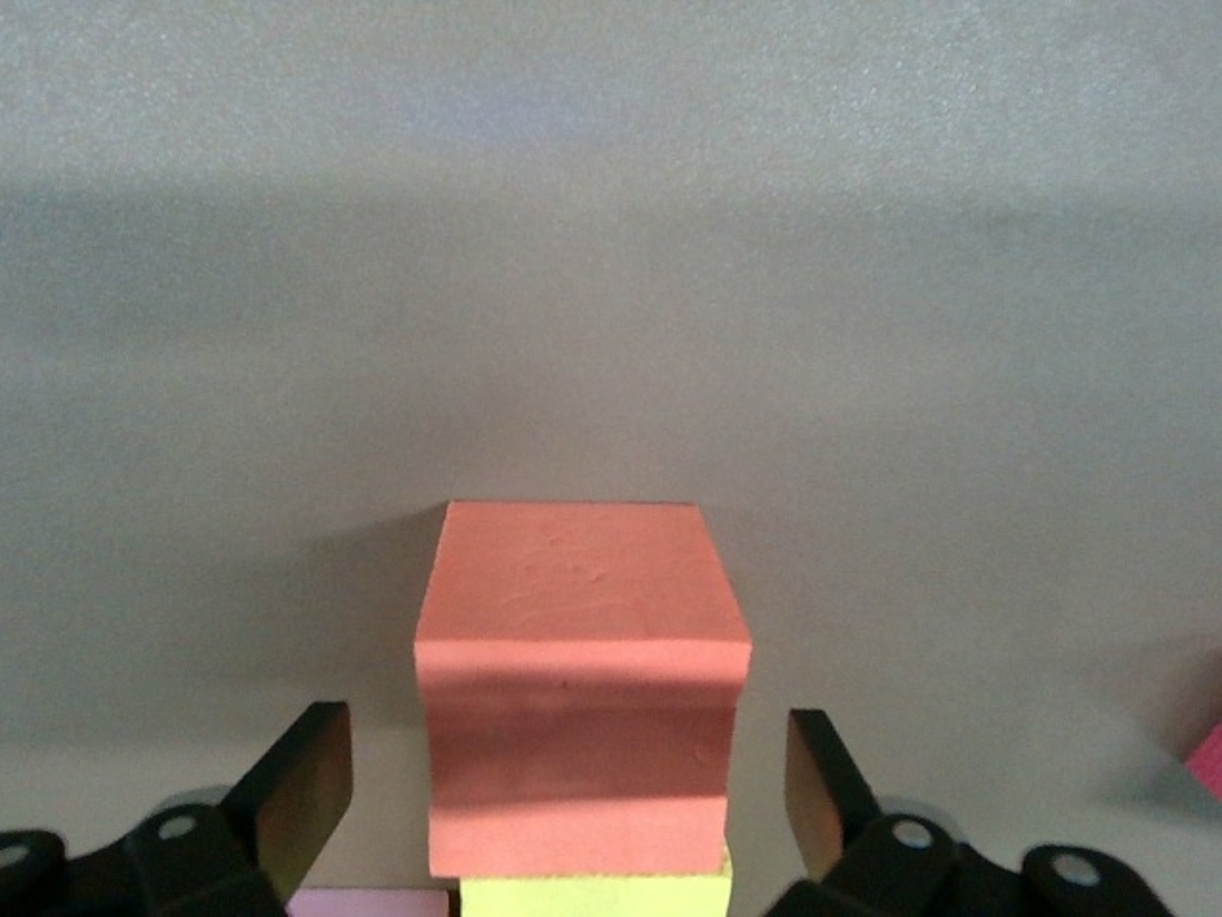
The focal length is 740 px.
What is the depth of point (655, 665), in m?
0.134
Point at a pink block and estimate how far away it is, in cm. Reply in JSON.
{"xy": [583, 640], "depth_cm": 13.3}
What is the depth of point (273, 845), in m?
0.116
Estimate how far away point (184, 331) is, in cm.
16.3
